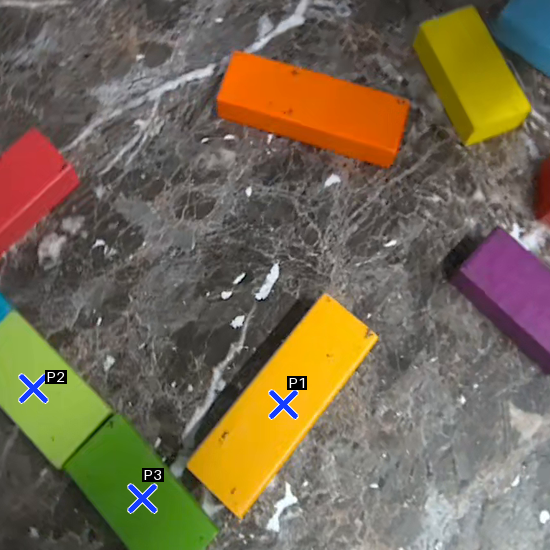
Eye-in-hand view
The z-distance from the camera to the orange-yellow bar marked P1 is 22.5 cm.
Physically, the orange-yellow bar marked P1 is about 8.9 cm in length.
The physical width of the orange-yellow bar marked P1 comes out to 2.9 cm.
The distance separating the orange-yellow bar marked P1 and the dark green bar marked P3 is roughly 6.6 cm.
